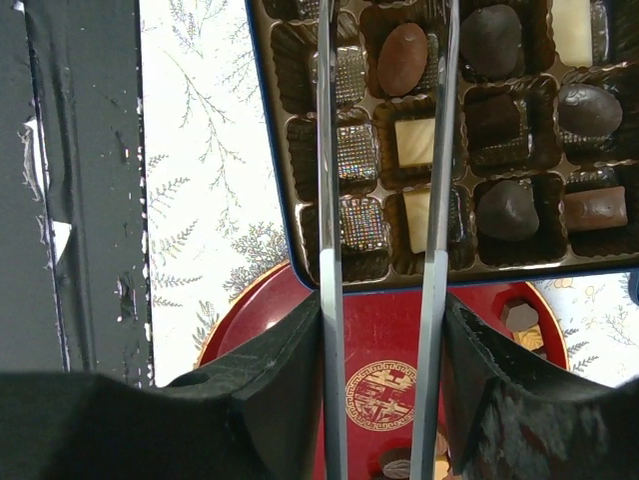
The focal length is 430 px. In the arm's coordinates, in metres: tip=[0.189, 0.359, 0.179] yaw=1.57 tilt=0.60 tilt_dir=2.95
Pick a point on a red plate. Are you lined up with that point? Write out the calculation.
Red plate: at (377, 324)
Going straight down, the gripper lands at: (355, 203)
Offset right in the image ≈ 0.015 m
Offset up in the image ≈ -0.098 m
Image right, in the arm's axes = (cos(yaw), sin(yaw)) = (cos(1.57), sin(1.57)) = (0.001, 1.000)
Image up, in the arm's axes = (-sin(yaw), cos(yaw)) = (-1.000, 0.001)
Move = offset right × image right + offset up × image up = 0.015 × (0.001, 1.000) + (-0.098) × (-1.000, 0.001) = (0.098, 0.015) m
Goal = tip + move = (0.189, 0.359) + (0.098, 0.015) = (0.287, 0.374) m
Distance to move = √(0.098² + 0.015²) = 0.099 m
Lined up (within 0.02 m)? 0.099 ≥ 0.02, so no
